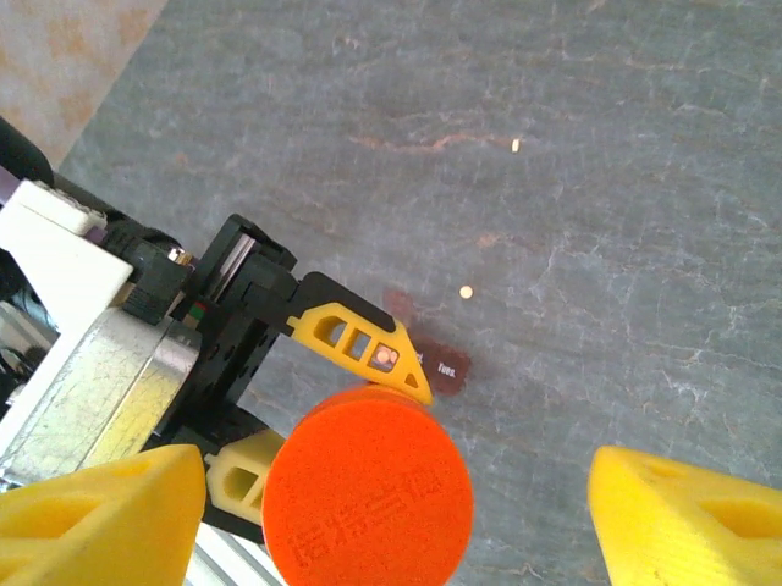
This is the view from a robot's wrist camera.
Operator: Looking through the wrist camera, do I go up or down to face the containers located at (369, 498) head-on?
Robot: down
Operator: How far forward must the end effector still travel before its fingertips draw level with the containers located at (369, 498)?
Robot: about 0.9 cm
